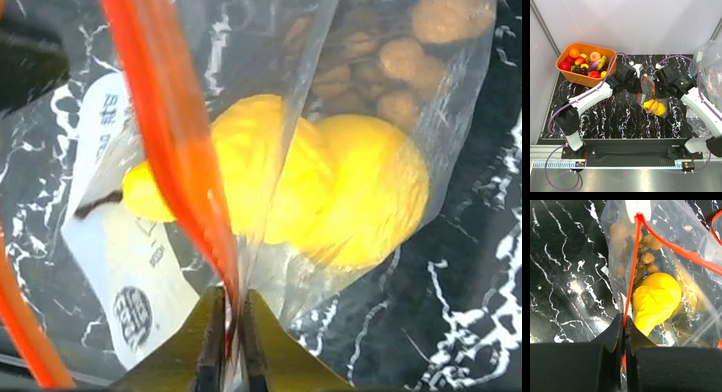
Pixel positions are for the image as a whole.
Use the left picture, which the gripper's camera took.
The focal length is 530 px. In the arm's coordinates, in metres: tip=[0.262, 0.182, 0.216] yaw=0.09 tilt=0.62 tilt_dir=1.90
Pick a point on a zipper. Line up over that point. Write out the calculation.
Zipper: at (147, 79)
Going straight down, the gripper lands at: (286, 177)
Offset right in the picture ~ -0.014 m
Offset up in the picture ~ 0.059 m
Picture right, in the arm's axes = (cos(yaw), sin(yaw)) = (cos(0.09), sin(0.09)) = (0.996, 0.090)
Picture up, in the arm's axes = (-sin(yaw), cos(yaw)) = (-0.090, 0.996)
Move = offset right * picture right + offset up * picture up = -0.014 * (0.996, 0.090) + 0.059 * (-0.090, 0.996) = (-0.019, 0.058) m
New position = tip + move = (0.262, 0.182) + (-0.019, 0.058) = (0.243, 0.240) m
Distance to move = sqrt((-0.019)**2 + 0.058**2) = 0.061 m
Lined up before the move (within 0.02 m)? 0.061 >= 0.02, so no
